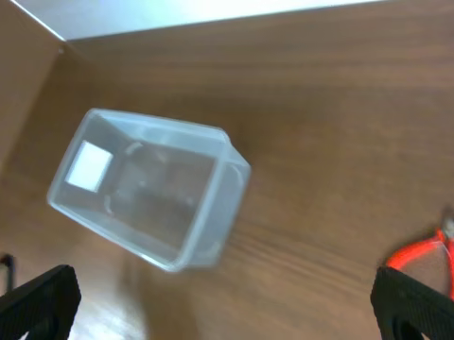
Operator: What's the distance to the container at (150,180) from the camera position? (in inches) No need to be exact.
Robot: I'd say 22 inches.
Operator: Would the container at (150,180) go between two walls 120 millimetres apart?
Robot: No.
